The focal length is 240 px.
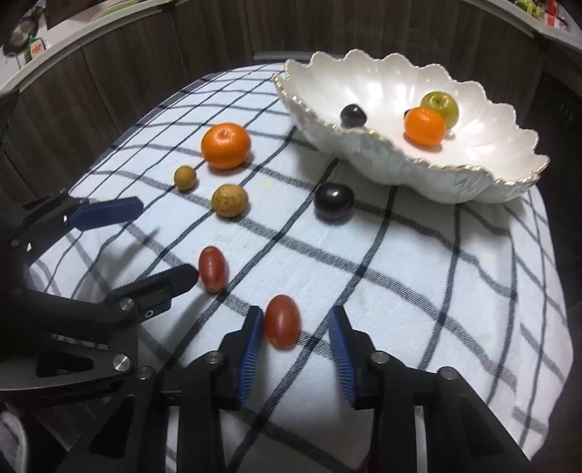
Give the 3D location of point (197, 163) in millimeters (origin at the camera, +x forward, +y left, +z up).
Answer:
(224, 96, 76)

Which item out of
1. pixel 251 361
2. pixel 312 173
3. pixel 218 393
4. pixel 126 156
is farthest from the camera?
pixel 126 156

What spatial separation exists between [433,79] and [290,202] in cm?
28.7

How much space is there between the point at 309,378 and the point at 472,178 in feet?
0.460

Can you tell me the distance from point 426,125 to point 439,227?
0.346 feet

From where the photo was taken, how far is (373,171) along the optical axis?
14.2cm

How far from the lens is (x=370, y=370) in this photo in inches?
2.43

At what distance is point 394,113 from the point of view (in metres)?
0.251

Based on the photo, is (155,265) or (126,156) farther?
(126,156)

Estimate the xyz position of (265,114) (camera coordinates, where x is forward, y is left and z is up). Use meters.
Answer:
(0.272, 0.032, 0.155)

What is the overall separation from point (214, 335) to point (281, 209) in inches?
3.99

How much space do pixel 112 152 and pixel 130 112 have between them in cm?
68.1

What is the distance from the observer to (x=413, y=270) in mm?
140

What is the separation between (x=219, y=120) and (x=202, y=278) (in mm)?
223

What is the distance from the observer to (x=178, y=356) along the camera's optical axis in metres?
0.118

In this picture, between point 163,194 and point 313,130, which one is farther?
point 163,194

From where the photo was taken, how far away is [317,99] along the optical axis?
0.240m

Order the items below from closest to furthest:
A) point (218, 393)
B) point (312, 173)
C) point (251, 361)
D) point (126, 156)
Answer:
point (218, 393)
point (251, 361)
point (312, 173)
point (126, 156)

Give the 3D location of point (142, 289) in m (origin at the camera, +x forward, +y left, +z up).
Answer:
(0.092, 0.068, -0.023)

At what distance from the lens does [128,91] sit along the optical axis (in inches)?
25.30

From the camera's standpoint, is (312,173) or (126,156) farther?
(126,156)

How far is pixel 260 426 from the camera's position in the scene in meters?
0.094

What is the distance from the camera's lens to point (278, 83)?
0.173m
